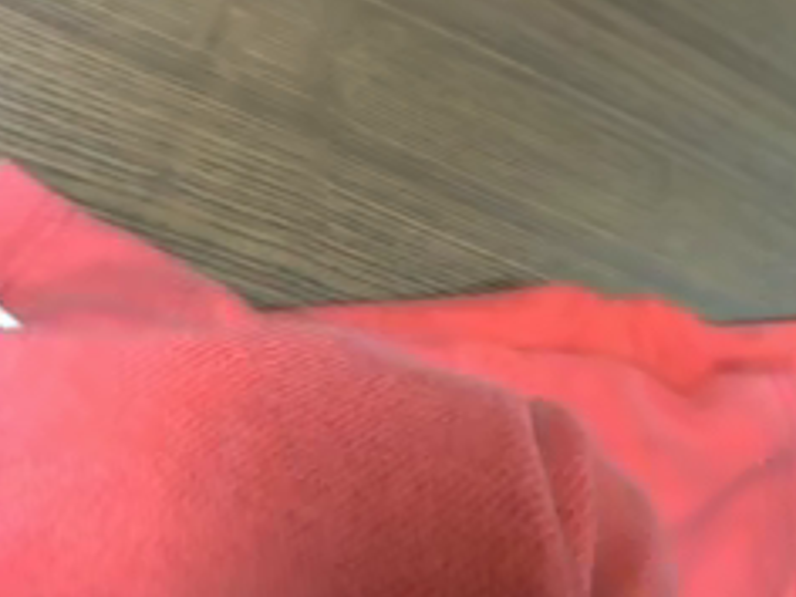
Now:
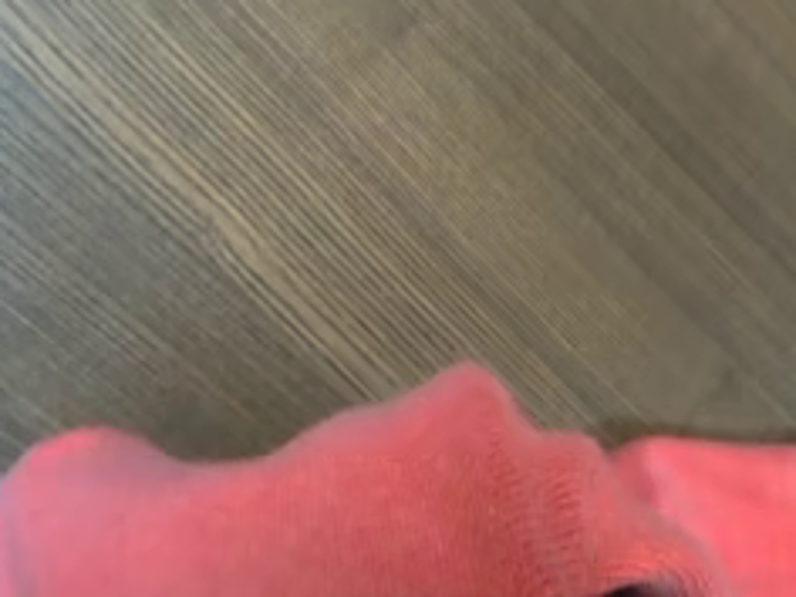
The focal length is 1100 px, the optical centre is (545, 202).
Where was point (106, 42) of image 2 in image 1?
out of view
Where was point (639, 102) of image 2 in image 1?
out of view
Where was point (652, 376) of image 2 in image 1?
out of view
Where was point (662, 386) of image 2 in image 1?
out of view
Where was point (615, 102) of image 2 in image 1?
out of view
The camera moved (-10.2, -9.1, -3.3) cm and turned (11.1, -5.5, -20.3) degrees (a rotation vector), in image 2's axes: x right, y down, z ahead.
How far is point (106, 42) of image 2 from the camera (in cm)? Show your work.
Match in image 1: out of view, so can't triangulate
Depth ≈ 29.3 cm
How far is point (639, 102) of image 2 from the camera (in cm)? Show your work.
Match in image 1: out of view, so can't triangulate
Depth ≈ 39.1 cm
